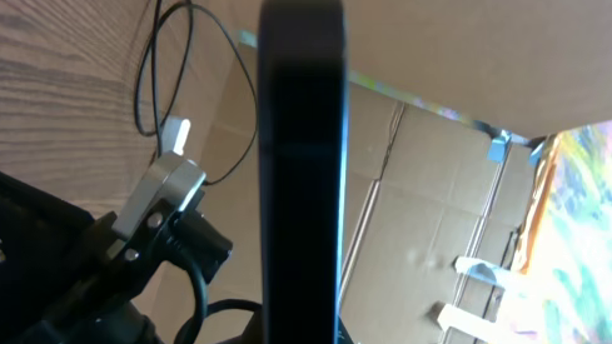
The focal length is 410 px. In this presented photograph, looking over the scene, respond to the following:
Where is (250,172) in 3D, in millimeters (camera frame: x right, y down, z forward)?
(-138, 1, 1020)

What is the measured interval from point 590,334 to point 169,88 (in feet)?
4.18

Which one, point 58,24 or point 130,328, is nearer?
point 130,328

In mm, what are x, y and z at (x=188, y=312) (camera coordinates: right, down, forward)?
(-297, 354, 1011)

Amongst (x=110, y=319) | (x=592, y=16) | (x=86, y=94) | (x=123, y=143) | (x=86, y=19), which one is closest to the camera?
(x=110, y=319)

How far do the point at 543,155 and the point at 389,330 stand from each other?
627 mm

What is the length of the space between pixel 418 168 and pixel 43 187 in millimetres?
900

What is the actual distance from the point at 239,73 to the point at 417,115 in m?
0.46

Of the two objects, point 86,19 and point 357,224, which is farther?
point 357,224

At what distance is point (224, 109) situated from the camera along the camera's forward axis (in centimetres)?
100.5

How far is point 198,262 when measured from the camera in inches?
7.07

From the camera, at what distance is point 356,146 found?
1.04 m

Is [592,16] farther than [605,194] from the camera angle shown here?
No

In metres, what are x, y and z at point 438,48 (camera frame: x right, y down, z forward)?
(0.231, -0.215, 0.715)

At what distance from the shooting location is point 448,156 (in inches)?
42.09

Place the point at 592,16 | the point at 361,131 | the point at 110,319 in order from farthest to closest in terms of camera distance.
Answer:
the point at 361,131 → the point at 592,16 → the point at 110,319

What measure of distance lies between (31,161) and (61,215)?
119mm

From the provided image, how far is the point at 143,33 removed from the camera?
0.41 meters

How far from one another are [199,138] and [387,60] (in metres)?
0.43

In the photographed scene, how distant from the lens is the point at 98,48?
331mm

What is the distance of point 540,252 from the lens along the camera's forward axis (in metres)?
1.10

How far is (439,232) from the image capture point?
1069 millimetres

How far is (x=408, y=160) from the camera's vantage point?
1058mm
